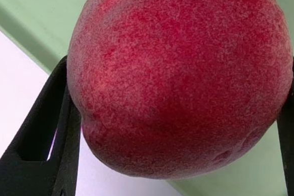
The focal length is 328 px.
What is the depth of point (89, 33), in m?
0.09
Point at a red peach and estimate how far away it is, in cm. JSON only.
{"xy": [179, 63], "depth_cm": 8.2}
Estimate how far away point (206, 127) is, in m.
0.09
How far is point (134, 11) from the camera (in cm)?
8.4
